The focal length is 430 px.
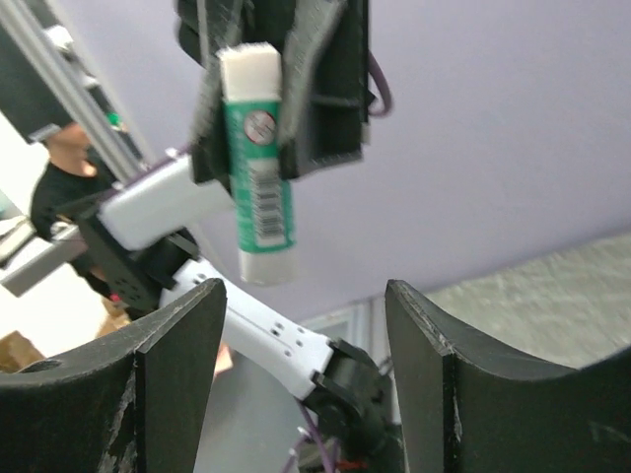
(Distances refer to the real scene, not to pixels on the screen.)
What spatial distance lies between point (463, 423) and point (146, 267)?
0.454 m

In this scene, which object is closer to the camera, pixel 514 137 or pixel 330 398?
pixel 330 398

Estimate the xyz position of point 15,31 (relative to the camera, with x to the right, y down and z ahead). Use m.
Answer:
(-0.425, -0.291, 0.605)

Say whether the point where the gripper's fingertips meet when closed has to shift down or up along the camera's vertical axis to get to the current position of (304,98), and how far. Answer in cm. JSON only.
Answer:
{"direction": "up", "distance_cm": 5.9}

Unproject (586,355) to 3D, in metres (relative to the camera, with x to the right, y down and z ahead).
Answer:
(0.330, 0.145, 0.512)

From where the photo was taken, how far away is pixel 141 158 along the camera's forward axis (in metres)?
0.751

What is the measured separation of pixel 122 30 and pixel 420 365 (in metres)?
0.731

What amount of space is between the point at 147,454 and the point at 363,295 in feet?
2.403

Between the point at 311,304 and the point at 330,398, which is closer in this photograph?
the point at 330,398

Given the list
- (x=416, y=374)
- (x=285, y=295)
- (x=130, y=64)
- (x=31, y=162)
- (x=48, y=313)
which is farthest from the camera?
(x=31, y=162)

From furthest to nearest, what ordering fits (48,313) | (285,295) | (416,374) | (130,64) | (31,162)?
1. (31,162)
2. (48,313)
3. (285,295)
4. (130,64)
5. (416,374)

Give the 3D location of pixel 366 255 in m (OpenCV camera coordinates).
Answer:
(0.090, 0.034, 0.755)

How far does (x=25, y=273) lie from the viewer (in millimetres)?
797

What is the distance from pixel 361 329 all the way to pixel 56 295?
86.11 inches

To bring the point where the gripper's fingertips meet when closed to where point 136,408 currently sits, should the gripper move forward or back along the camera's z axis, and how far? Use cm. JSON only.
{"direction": "back", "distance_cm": 7.3}

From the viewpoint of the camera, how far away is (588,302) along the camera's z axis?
57.5 cm

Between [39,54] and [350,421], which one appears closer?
[350,421]

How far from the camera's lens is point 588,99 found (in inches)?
23.08

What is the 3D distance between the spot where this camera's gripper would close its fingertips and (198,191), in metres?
0.249

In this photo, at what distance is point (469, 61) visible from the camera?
58.0 cm

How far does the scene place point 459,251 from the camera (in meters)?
0.729

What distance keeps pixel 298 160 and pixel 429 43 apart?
0.542m

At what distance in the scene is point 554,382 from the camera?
0.142 feet

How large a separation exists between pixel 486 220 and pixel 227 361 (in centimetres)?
51.2

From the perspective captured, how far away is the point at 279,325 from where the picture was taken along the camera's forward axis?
49.0cm

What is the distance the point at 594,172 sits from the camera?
63.6 cm

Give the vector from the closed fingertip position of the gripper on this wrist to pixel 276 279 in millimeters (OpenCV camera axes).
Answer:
(-10, -4, -6)
